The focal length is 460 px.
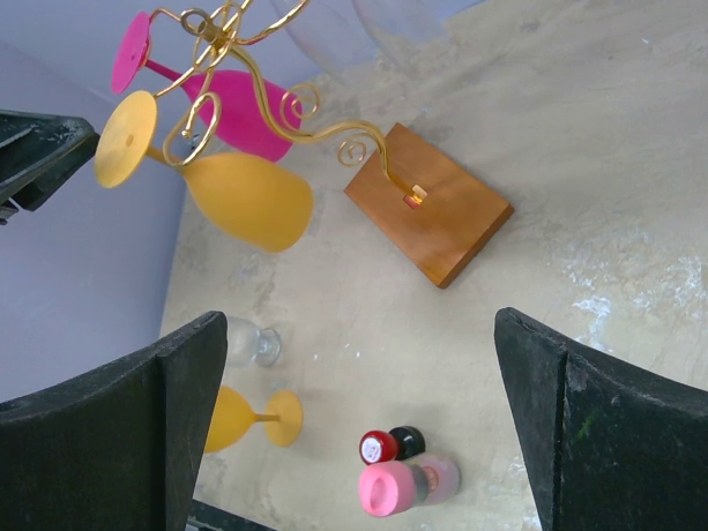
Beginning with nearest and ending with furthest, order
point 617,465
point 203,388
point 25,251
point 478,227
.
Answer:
point 617,465, point 203,388, point 478,227, point 25,251

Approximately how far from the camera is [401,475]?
1.240 feet

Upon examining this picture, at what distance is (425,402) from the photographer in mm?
503

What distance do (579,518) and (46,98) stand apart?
100.1cm

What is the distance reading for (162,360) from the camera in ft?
0.347

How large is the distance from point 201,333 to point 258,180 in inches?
10.98

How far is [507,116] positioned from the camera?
0.534m

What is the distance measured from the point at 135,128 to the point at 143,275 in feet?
2.165

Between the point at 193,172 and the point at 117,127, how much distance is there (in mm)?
62

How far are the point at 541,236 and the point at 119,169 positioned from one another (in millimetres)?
395

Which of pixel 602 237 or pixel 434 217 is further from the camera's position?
pixel 434 217

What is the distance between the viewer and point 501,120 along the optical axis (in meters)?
0.537

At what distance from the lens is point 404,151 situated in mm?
588

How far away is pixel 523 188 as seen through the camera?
19.60 inches

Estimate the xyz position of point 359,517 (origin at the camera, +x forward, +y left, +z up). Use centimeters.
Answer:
(51.7, -0.7, -29.1)

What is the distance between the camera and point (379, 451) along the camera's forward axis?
1.437 feet

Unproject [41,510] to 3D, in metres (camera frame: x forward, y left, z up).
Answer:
(0.066, 0.046, -0.036)

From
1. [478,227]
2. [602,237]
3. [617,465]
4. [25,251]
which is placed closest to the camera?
[617,465]

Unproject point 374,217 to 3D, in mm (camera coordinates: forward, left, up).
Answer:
(591, -27, 62)

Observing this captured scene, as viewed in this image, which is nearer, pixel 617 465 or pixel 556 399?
pixel 617 465

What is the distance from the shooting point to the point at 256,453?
0.639 m

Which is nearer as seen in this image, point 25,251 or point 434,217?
point 434,217

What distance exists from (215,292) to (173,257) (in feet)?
0.586
